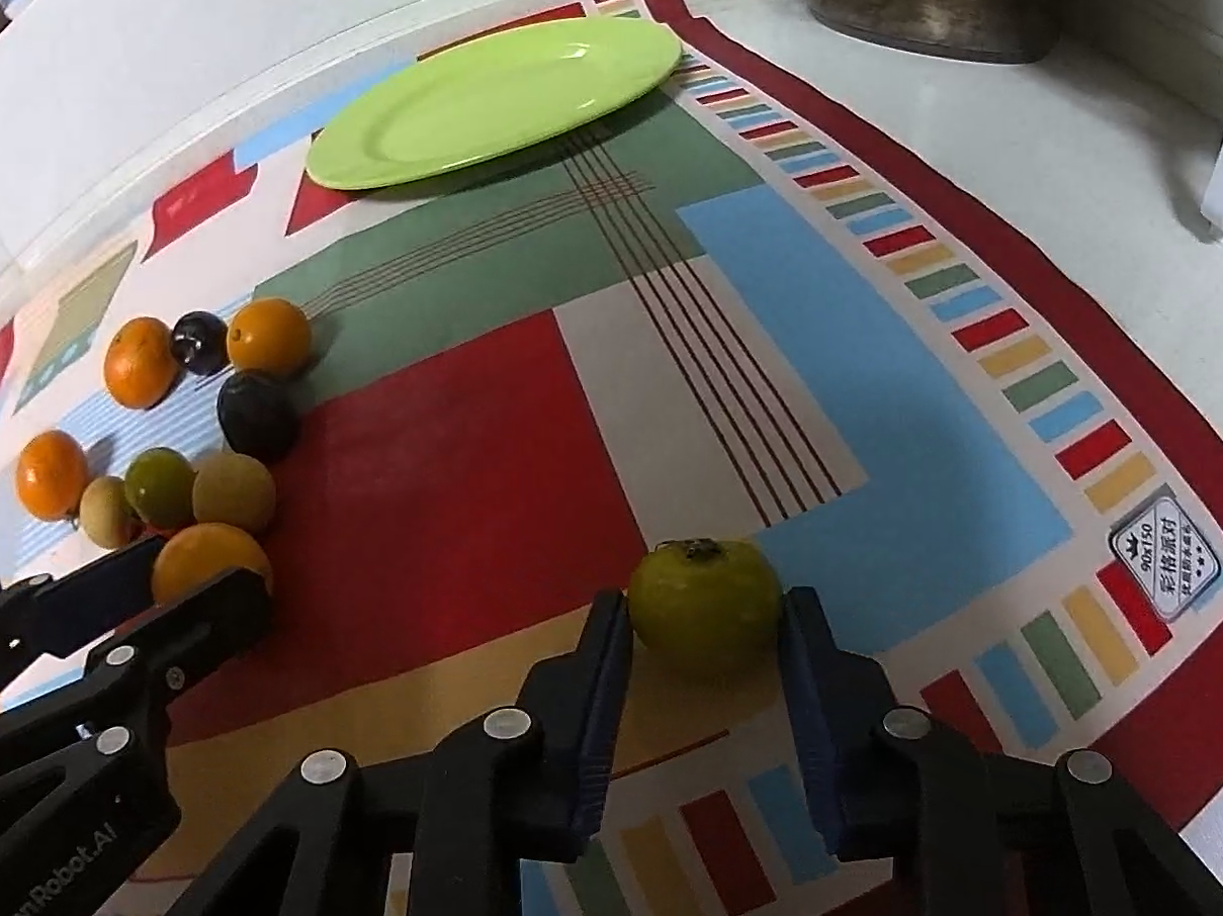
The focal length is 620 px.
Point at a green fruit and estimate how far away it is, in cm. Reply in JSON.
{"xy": [703, 603], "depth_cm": 10.9}
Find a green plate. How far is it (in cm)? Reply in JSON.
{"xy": [490, 96], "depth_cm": 31.0}
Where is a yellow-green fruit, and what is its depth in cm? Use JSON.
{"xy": [237, 493], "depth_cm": 13.6}
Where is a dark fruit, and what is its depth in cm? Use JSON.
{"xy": [259, 421], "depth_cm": 15.5}
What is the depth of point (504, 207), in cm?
23.8
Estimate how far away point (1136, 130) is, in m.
0.262
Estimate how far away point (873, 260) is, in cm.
19.6
